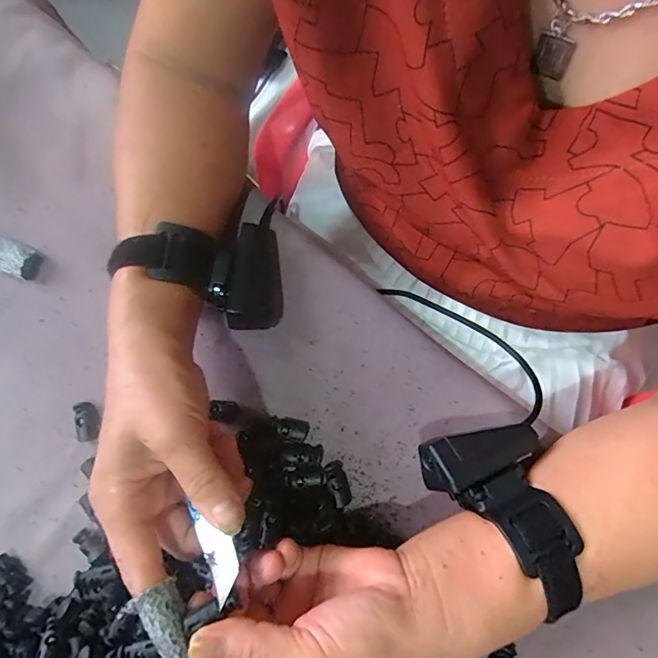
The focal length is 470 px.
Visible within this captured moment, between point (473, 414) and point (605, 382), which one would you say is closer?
point (473, 414)

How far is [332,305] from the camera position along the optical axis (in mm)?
343

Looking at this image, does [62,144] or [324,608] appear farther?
[62,144]

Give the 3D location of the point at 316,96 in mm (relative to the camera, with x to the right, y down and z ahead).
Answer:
(-7, -123, 248)

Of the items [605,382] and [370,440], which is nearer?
[370,440]

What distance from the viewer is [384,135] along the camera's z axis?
0.252m

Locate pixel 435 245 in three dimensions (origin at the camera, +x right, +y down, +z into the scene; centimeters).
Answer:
(7.5, -5.8, 32.8)

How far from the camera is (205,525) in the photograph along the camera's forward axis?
0.793ft

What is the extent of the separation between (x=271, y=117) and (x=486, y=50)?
25.1cm

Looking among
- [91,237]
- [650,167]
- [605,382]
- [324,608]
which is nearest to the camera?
[650,167]

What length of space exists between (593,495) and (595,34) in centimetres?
22.1

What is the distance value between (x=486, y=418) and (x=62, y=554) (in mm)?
303

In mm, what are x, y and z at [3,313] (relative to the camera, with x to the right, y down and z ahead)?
(-250, -12, 357)

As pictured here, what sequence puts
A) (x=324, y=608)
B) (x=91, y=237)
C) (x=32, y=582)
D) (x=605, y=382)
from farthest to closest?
(x=605, y=382) > (x=91, y=237) > (x=32, y=582) > (x=324, y=608)

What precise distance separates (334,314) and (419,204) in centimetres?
10.4

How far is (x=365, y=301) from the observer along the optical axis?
34.3cm

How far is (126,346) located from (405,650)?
0.205m

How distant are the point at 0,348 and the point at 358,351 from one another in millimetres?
269

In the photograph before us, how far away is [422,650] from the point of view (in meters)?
0.218

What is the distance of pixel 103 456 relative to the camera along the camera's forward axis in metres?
0.237

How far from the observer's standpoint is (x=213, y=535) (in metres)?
0.237

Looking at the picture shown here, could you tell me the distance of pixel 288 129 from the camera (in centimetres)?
41.9

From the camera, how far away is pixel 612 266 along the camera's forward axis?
22.4 cm
